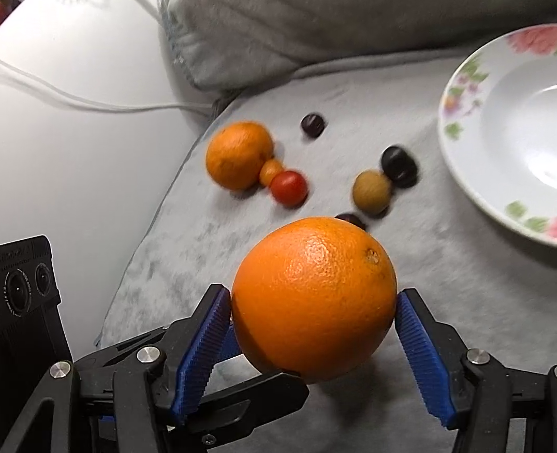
Measured from the camera, the large orange at [312, 293] is 98 mm away.
From the lens, the red tomato at [289, 187] is about 252 mm away.
Pixel [138, 320] lies at roughly 340 mm from the camera.
Along the camera's viewing axis, pixel [218, 299] is 110 mm out.
